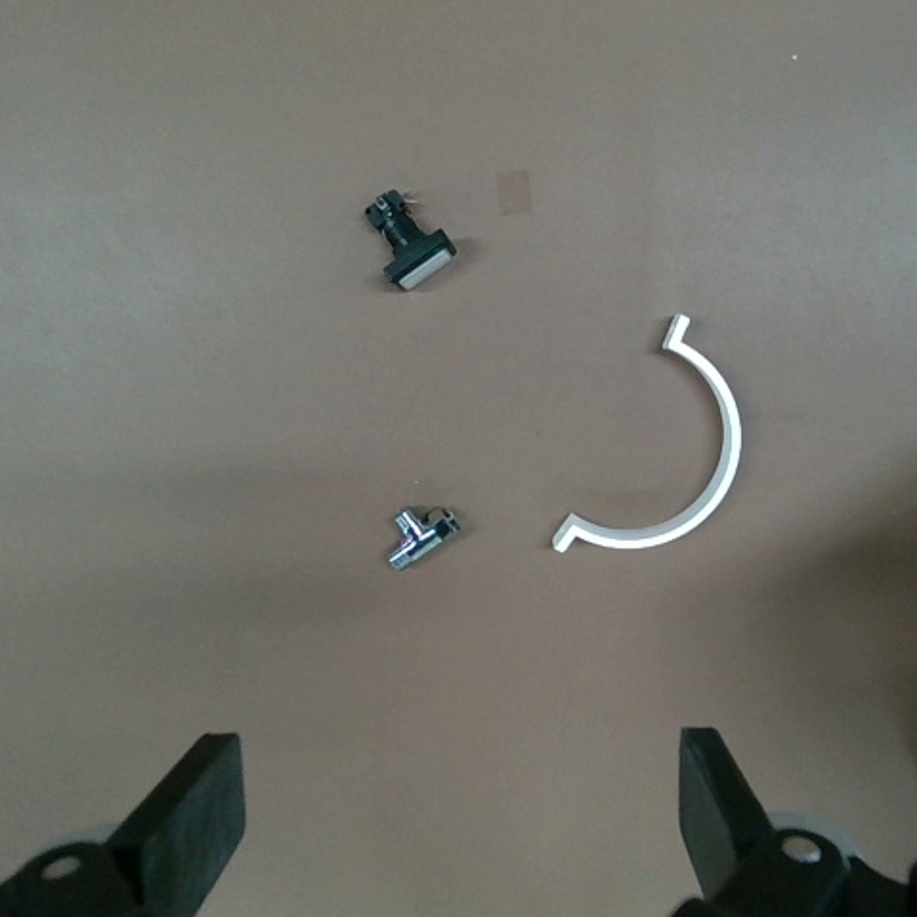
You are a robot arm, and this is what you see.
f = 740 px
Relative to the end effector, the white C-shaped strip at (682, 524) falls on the right.
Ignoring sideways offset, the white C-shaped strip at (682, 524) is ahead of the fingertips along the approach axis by 38.8 cm.
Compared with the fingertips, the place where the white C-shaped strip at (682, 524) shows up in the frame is higher.
